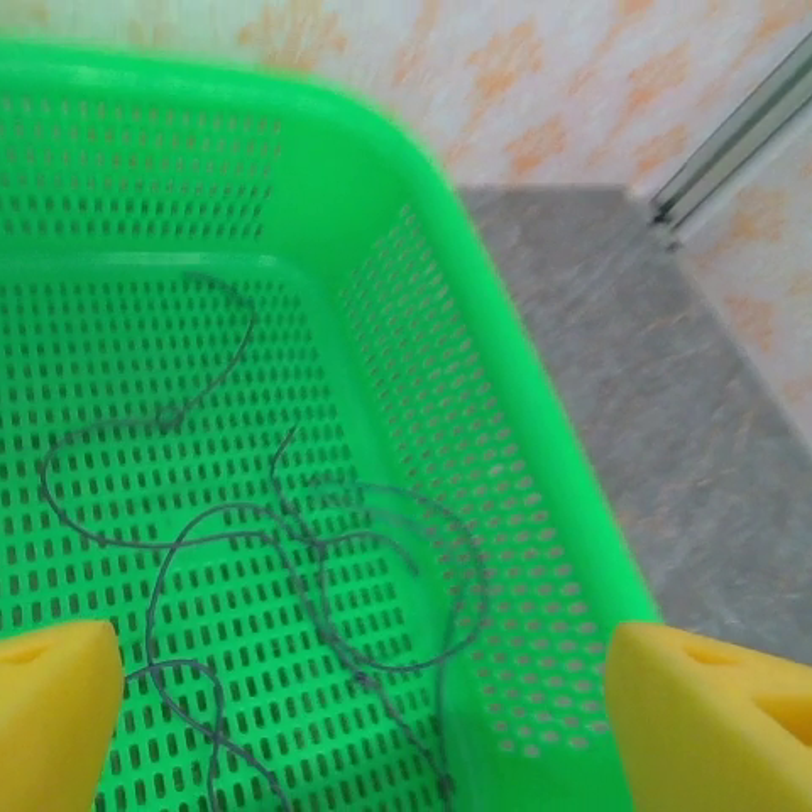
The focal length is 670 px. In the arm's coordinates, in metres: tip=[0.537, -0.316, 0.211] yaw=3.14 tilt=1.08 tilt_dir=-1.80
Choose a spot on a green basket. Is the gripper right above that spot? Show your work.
Green basket: pixel (498, 474)
Spot straight below the gripper: (166, 768)
Offset right in the image ≈ 0.110 m
Offset up in the image ≈ 0.107 m
Image right, in the arm's axes = (cos(yaw), sin(yaw)) = (cos(3.14), sin(3.14)) = (-1.000, 0.002)
Image up, in the arm's axes = (-sin(yaw), cos(yaw)) = (-0.002, -1.000)
Move = offset right · image right + offset up · image up = 0.110 · (-1.000, 0.002) + 0.107 · (-0.002, -1.000) = (-0.110, -0.107) m
Target = tip + move = (0.537, -0.316) + (-0.110, -0.107) = (0.427, -0.423) m
Length of the move = √((-0.110)² + (-0.107)²) = 0.153 m
Lined up (within 0.02 m)? 0.153 ≥ 0.02, so no
